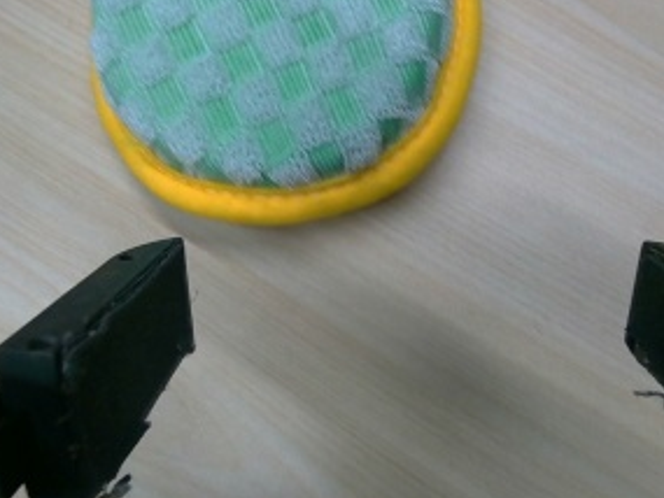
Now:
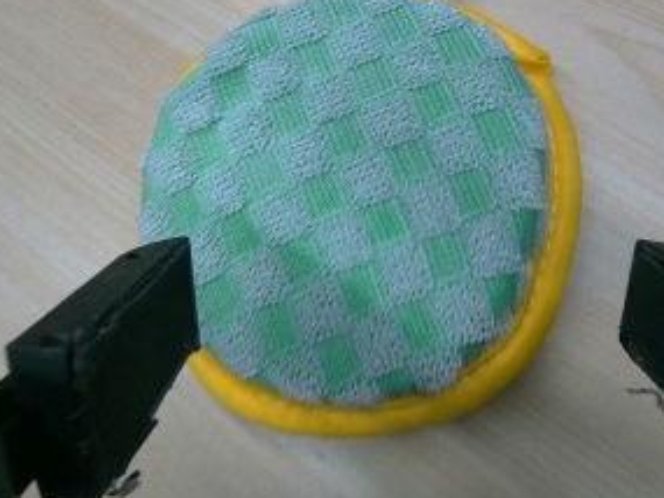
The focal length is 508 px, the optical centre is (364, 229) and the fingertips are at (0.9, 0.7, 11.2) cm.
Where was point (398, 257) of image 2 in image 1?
[325, 55]
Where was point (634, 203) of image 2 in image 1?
[526, 42]
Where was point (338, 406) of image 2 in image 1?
[277, 183]
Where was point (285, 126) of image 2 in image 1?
out of view
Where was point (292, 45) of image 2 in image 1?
out of view
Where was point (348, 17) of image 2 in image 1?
out of view
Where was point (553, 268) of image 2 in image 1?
[456, 82]
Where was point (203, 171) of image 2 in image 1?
out of view
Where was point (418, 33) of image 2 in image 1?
out of view
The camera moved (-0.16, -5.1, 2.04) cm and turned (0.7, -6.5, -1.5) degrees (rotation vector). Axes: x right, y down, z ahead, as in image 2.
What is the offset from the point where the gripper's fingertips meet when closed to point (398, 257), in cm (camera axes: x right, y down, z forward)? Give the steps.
Same point in image 1: (325, 55)
Lens distortion: small
With the camera's turn undone = (325, 55) rotated by (-0.7, 6.5, 1.5) degrees = (387, 62)
Shift in y = 62 - 257 = -195 px
Pixels from centre = 62 - 229 = -167 px
Depth = (focal length * move down - pixels from centre * move ahead) / shift = (508 * (-5.1) - (-167) * 2.04) / (-195) = (-2590.8 - (-340.68)) / (-195) = -2250.12 / (-195) = 11.5 cm
Right of the camera = (x - centre x) * depth / focal length = (398 - 364) * 11.5 / 508 = 0.8 cm
Down from the camera = (y - centre y) * depth / focal length = (257 - 229) * 11.5 / 508 = 0.6 cm
Offset = (right, down, depth) - fingertips = (0.8, 0.6, 11.5) - (0.9, 0.7, 11.2) = (-0.1, -0.1, 0.3) cm
Would closing now pinch that exact spot? yes
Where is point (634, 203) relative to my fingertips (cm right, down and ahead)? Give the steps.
Same point in image 1: (526, 42)
Lens distortion: small
With the camera's turn undone = (526, 42) rotated by (-0.7, 6.5, 1.5) degrees = (596, 46)
Shift in y = 46 - 203 = -157 px
Pixels from centre = 46 - 229 = -183 px
Depth = (focal length * move down - pixels from centre * move ahead) / shift = (508 * (-5.1) - (-183) * 2.04) / (-157) = (-2590.8 - (-373.32)) / (-157) = -2217.48 / (-157) = 14.1 cm
Right of the camera = (x - centre x) * depth / focal length = (634 - 364) * 14.1 / 508 = 7.5 cm
Down from the camera = (y - centre y) * depth / focal length = (203 - 229) * 14.1 / 508 = -0.7 cm
Offset = (right, down, depth) - fingertips = (7.5, -0.7, 14.1) - (0.9, 0.7, 11.2) = (6.6, -1.4, 2.9) cm
Would closing now pinch that exact spot? no
